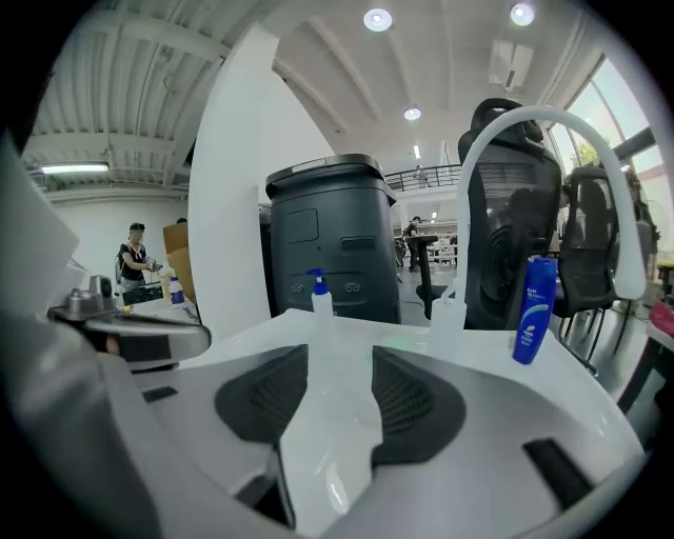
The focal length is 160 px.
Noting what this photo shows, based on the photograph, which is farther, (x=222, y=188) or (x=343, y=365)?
(x=222, y=188)

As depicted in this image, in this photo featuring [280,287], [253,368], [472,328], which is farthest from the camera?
[280,287]

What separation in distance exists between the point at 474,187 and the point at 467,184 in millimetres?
288

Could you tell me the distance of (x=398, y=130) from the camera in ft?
13.288

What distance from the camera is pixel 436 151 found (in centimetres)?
400.7

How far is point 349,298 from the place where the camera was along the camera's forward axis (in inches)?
23.44

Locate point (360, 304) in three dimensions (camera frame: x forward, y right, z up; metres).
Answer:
(0.593, 0.079, -0.138)

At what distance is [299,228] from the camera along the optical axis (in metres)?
0.611

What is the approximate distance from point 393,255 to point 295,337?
46.2 centimetres

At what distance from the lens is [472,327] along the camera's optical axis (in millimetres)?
423

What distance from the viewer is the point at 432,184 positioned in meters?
4.542

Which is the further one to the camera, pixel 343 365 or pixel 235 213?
pixel 235 213

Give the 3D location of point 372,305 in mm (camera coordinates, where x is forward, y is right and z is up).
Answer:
(593, 124, -143)

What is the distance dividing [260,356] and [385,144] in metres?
6.316

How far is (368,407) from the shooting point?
6.72 inches

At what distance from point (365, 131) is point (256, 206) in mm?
6003

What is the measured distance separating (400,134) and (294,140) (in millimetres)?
4300

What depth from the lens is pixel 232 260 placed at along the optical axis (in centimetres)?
53.4

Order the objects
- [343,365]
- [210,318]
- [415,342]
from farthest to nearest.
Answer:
[210,318], [415,342], [343,365]

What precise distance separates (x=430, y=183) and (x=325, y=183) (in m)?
5.644

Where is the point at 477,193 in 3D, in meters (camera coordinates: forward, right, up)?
(0.343, 0.392, 0.215)

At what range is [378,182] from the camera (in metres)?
0.570

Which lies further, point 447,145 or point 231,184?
point 447,145
